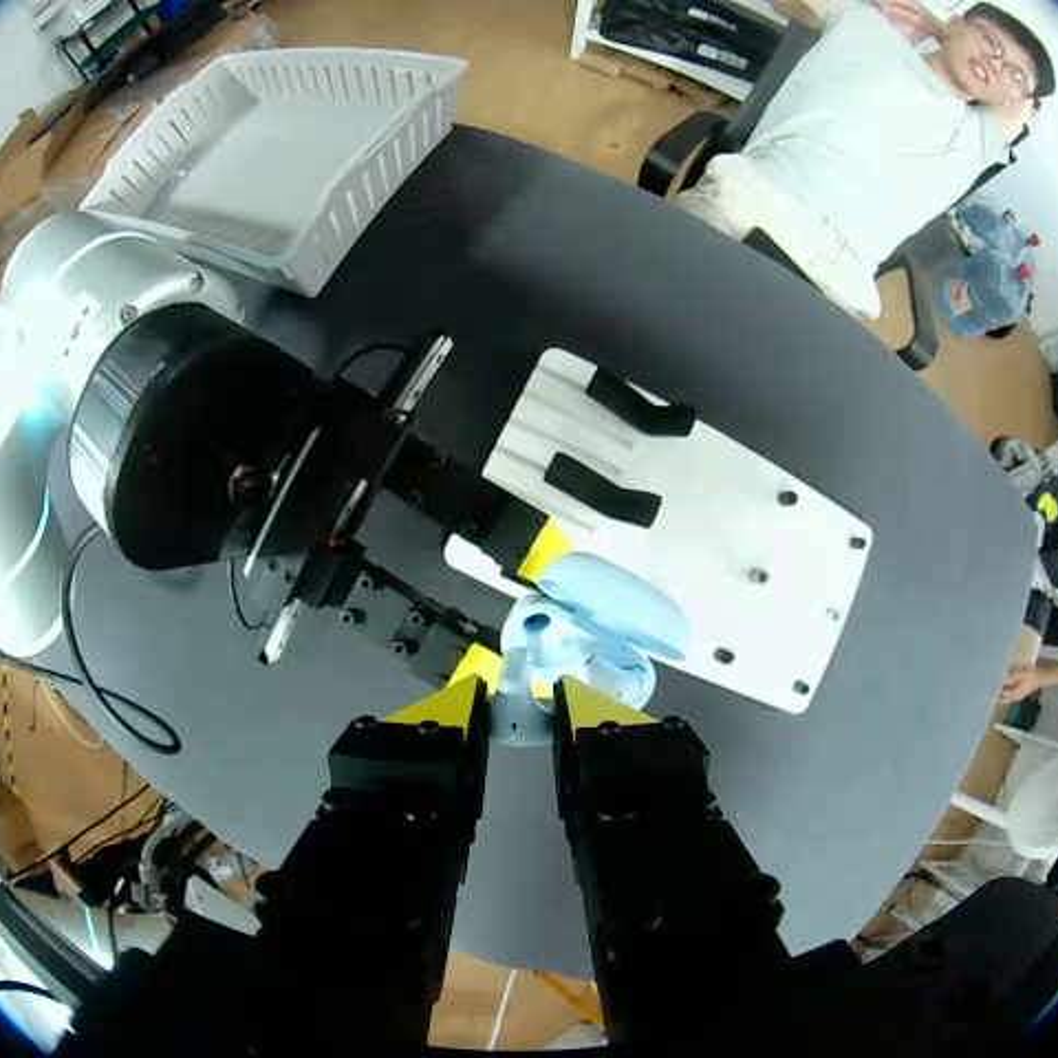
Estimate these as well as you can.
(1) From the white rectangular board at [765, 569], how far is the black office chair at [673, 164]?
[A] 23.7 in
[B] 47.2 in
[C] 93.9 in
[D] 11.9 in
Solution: [A] 23.7 in
